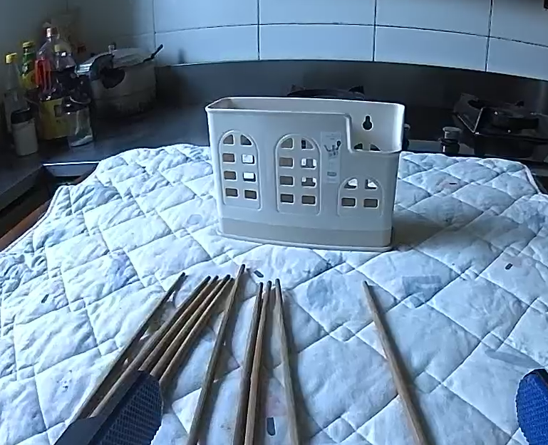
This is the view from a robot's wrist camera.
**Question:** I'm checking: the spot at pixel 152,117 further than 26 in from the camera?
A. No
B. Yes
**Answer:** B

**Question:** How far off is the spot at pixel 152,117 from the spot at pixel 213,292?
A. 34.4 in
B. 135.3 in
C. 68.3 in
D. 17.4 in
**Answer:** A

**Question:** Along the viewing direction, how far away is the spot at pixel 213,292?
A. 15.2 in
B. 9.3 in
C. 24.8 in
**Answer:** A

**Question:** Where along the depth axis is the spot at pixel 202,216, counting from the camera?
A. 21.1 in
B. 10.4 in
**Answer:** A

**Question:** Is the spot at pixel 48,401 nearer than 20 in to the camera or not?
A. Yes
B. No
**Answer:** A

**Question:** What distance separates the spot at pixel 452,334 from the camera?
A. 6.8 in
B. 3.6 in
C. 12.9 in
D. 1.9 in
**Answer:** C

